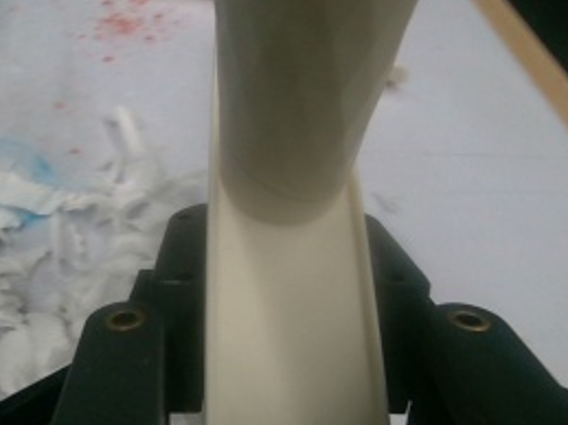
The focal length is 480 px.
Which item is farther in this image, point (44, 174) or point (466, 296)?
point (466, 296)

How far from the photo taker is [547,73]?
467mm

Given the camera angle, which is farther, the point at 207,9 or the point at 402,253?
the point at 207,9

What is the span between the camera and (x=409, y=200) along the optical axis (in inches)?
10.70

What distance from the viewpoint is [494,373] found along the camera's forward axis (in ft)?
0.21

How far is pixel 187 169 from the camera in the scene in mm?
226

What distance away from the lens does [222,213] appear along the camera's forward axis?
0.09 m

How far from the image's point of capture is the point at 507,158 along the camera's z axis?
333 millimetres

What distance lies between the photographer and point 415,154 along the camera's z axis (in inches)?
11.75

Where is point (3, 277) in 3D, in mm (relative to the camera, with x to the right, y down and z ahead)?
(-102, 23, 161)

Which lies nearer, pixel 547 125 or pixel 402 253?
pixel 402 253

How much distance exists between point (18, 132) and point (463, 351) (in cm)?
20.4

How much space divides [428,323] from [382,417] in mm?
16

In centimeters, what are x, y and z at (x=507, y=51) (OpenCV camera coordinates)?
(18.7, -13.6, 43.0)

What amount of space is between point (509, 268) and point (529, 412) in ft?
0.76

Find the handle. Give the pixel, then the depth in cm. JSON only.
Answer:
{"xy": [284, 331], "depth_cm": 7.6}

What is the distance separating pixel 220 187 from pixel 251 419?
4.2cm

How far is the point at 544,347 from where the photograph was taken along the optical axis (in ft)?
0.81
